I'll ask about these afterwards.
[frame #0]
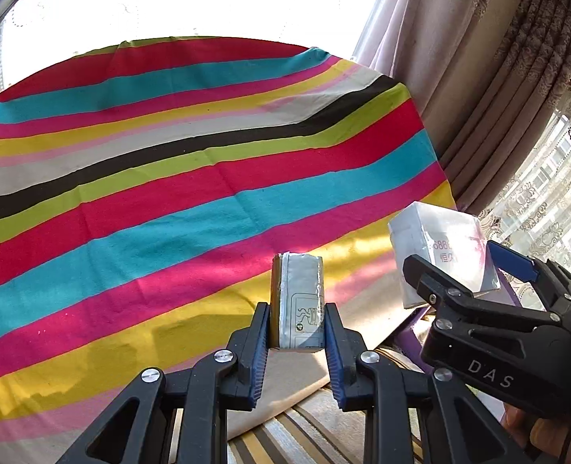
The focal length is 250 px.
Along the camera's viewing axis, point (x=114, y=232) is 9 inches out.
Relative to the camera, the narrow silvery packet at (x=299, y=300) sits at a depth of 4 inches.
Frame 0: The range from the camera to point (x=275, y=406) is 6 inches.
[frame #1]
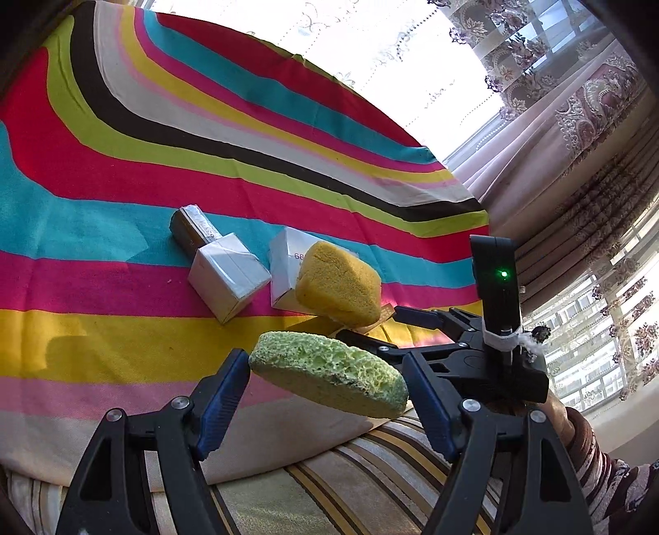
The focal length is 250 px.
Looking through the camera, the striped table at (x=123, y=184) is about 7 inches away.
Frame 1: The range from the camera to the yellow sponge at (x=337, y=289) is 7 inches.
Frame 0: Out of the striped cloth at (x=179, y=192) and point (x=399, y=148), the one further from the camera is point (x=399, y=148).
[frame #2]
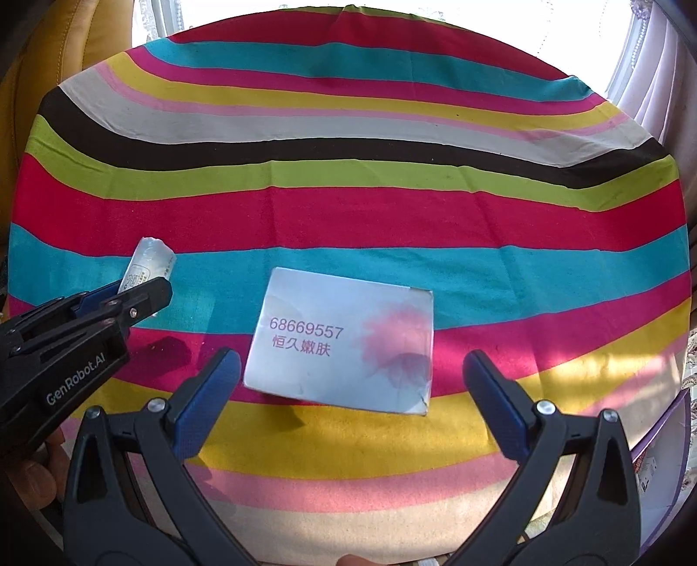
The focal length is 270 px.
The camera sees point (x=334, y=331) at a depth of 5 inches.
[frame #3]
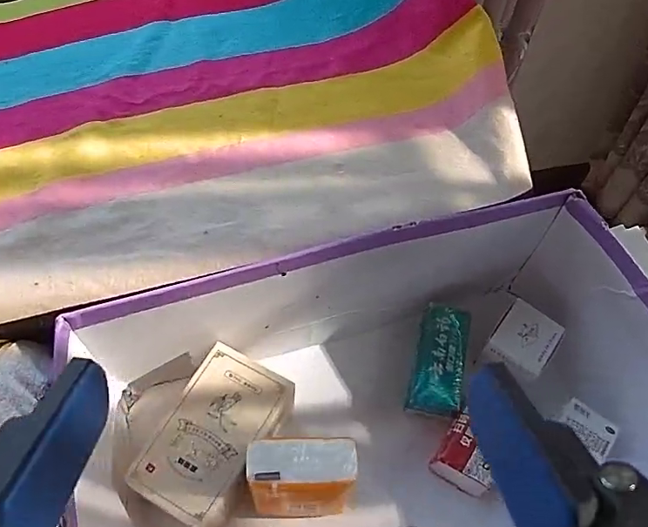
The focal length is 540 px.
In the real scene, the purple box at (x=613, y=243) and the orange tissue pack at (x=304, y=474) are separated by 8 inches, point to point.
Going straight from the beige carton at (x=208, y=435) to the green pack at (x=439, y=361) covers 6 inches.
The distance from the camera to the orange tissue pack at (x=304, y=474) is 9 inches.
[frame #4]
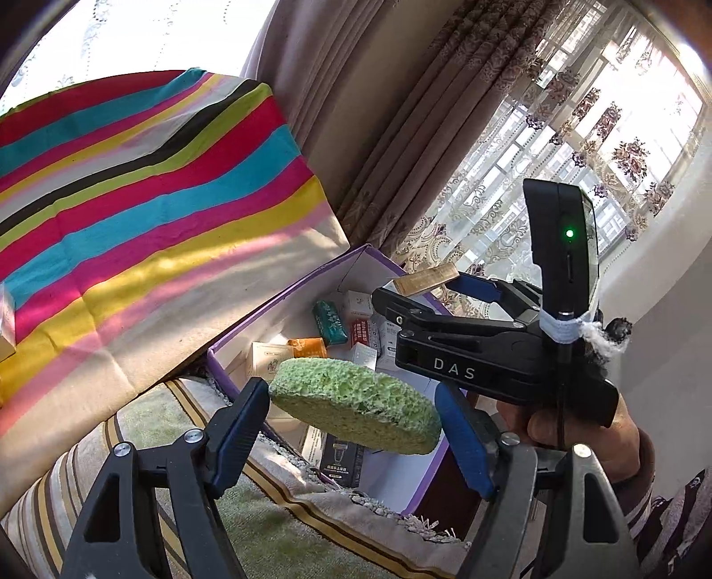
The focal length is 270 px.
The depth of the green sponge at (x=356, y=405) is 4 inches.
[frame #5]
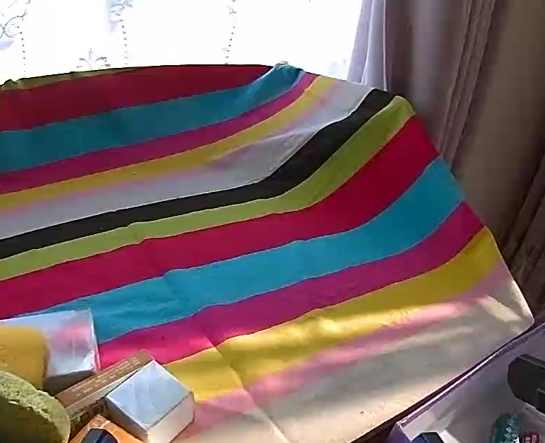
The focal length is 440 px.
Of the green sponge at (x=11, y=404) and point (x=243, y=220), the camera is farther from point (x=243, y=220).
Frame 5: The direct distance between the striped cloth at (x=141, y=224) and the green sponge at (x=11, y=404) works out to 12 inches.
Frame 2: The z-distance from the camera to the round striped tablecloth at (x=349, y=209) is 8 inches.
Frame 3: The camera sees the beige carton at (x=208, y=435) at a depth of 10 inches.
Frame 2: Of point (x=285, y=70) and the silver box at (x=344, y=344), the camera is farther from point (x=285, y=70).
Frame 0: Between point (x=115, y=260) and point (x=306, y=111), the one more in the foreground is point (x=115, y=260).
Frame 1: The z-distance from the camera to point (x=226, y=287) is 6 inches.
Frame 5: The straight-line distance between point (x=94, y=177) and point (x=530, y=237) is 39 inches.
